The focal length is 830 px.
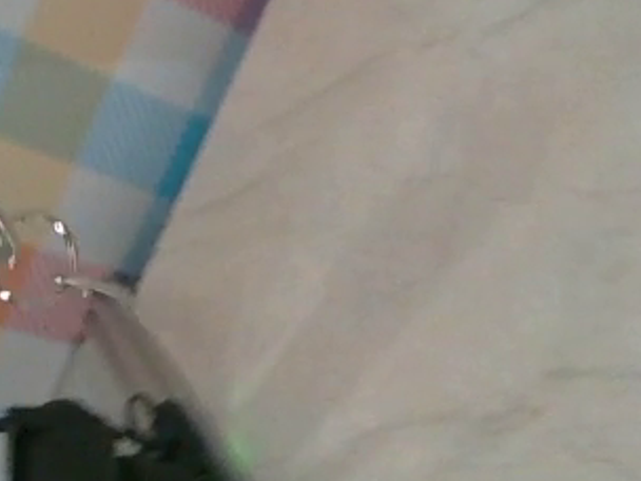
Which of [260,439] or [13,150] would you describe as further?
[13,150]

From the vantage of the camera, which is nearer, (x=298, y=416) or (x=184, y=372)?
(x=298, y=416)

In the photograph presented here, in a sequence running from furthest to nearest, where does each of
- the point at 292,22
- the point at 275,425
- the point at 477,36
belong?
the point at 292,22, the point at 275,425, the point at 477,36

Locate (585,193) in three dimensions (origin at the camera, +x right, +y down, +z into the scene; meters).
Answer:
(0.122, -0.022, 0.395)

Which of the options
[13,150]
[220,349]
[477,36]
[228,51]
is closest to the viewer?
[477,36]

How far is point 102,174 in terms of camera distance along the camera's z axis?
0.763m

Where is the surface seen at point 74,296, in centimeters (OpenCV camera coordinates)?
(-24.2, 5.5, 79.7)

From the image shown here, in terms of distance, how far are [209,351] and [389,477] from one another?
21.5 centimetres

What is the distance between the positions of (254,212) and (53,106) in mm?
231

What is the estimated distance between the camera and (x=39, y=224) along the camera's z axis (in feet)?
2.465

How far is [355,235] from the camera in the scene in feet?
1.702

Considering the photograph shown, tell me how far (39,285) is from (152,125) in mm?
188

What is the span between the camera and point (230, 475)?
0.538 meters

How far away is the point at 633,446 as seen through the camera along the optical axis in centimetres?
34.2

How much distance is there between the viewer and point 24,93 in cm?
70.0

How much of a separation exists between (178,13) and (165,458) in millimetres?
395

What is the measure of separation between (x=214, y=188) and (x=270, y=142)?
0.254 ft

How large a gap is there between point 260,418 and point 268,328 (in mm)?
61

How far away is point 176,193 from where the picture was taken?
2.649 ft

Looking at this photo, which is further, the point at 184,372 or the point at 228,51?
the point at 228,51

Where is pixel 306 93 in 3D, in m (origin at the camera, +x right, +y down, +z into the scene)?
(-0.011, -0.108, 0.610)

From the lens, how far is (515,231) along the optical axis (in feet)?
1.381

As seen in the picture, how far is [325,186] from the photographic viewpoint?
0.558 m
